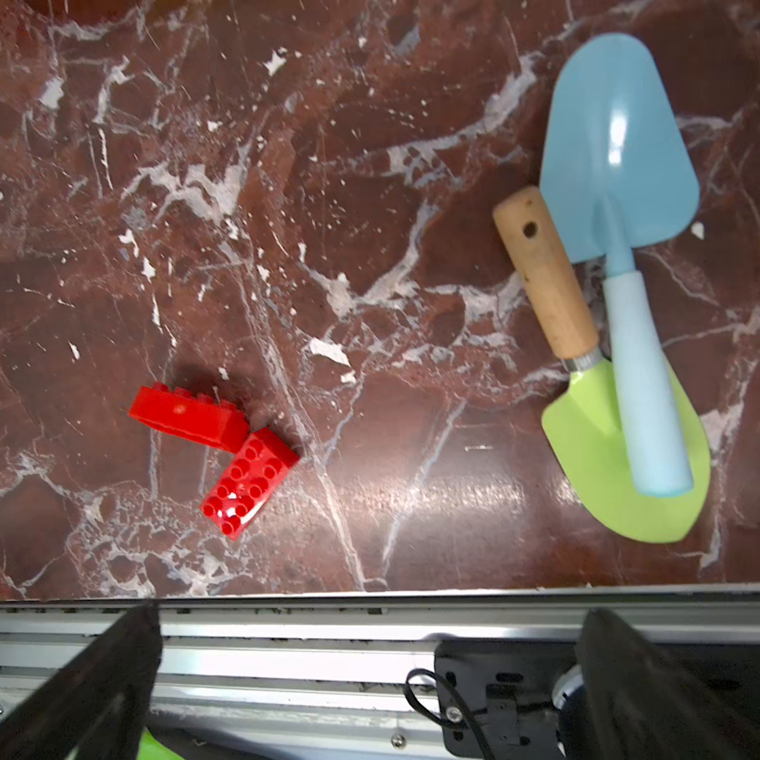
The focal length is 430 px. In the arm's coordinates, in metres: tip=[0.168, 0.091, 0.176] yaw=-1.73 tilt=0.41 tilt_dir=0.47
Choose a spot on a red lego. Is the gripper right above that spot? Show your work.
Red lego: pixel (263, 463)
Where the gripper would land: (428, 431)
Offset right in the picture: about -0.099 m
Offset up in the picture: about -0.020 m
Picture right, in the arm's axes = (cos(yaw), sin(yaw)) = (cos(-1.73), sin(-1.73)) = (-0.159, -0.987)
Picture up, in the arm's axes = (-sin(yaw), cos(yaw)) = (0.987, -0.159)
Move = offset right * picture right + offset up * picture up = -0.099 * (-0.159, -0.987) + (-0.020) * (0.987, -0.159) = (-0.004, 0.101) m
Goal = tip + move = (0.168, 0.091) + (-0.004, 0.101) = (0.164, 0.192) m
Length of the move = sqrt((-0.004)^2 + 0.101^2) = 0.101 m
Lined up (within 0.02 m)? 0.101 >= 0.02, so no
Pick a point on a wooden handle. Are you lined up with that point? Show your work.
Wooden handle: pixel (520, 215)
Where the gripper would land: (428, 431)
Offset right in the picture: about 0.044 m
Offset up in the picture: about 0.107 m
Picture right, in the arm's axes = (cos(yaw), sin(yaw)) = (cos(-1.73), sin(-1.73)) = (-0.159, -0.987)
Picture up, in the arm's axes = (-sin(yaw), cos(yaw)) = (0.987, -0.159)
Move = offset right * picture right + offset up * picture up = 0.044 * (-0.159, -0.987) + 0.107 * (0.987, -0.159) = (0.099, -0.060) m
Goal = tip + move = (0.168, 0.091) + (0.099, -0.060) = (0.267, 0.031) m
Length of the move = sqrt(0.099^2 + (-0.060)^2) = 0.116 m
Lined up (within 0.02 m)? 0.116 >= 0.02, so no
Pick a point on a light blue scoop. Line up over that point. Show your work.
Light blue scoop: pixel (617, 175)
Where the gripper would land: (428, 431)
Offset right in the picture: about 0.091 m
Offset up in the picture: about 0.128 m
Picture right, in the arm's axes = (cos(yaw), sin(yaw)) = (cos(-1.73), sin(-1.73)) = (-0.159, -0.987)
Picture up, in the arm's axes = (-sin(yaw), cos(yaw)) = (0.987, -0.159)
Move = offset right * picture right + offset up * picture up = 0.091 * (-0.159, -0.987) + 0.128 * (0.987, -0.159) = (0.112, -0.110) m
Goal = tip + move = (0.168, 0.091) + (0.112, -0.110) = (0.280, -0.019) m
Length of the move = sqrt(0.112^2 + (-0.110)^2) = 0.157 m
Lined up already (within 0.02 m)? 0.157 >= 0.02, so no
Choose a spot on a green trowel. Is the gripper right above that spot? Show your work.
Green trowel: pixel (579, 420)
Where the gripper would land: (428, 431)
Offset right in the picture: about 0.081 m
Offset up in the picture: about 0.013 m
Picture right, in the arm's axes = (cos(yaw), sin(yaw)) = (cos(-1.73), sin(-1.73)) = (-0.159, -0.987)
Picture up, in the arm's axes = (-sin(yaw), cos(yaw)) = (0.987, -0.159)
Move = offset right * picture right + offset up * picture up = 0.081 * (-0.159, -0.987) + 0.013 * (0.987, -0.159) = (0.000, -0.082) m
Goal = tip + move = (0.168, 0.091) + (0.000, -0.082) = (0.168, 0.009) m
Length of the move = sqrt(0.000^2 + (-0.082)^2) = 0.082 m
Lined up (within 0.02 m)? 0.082 >= 0.02, so no
